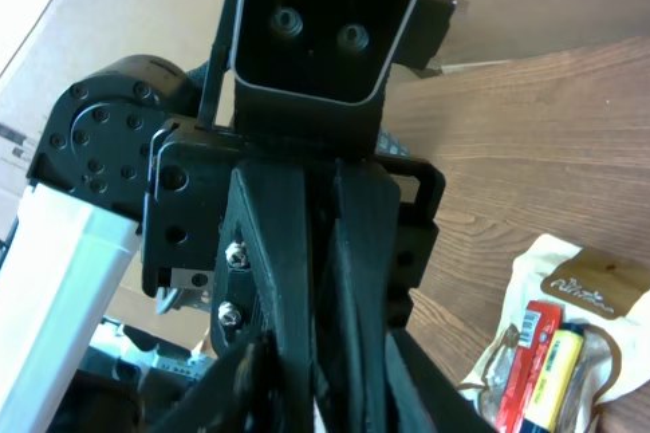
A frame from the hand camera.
**Question:** In this picture, the snack bag at pixel (646, 317) is left of the gripper or right? Return JSON.
**Answer:** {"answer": "right"}

**Question:** How far must the end effector move forward until its tips are level with the snack bag at pixel (646, 317)? Use millimeters. Return JSON.
**Answer:** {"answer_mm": 186}

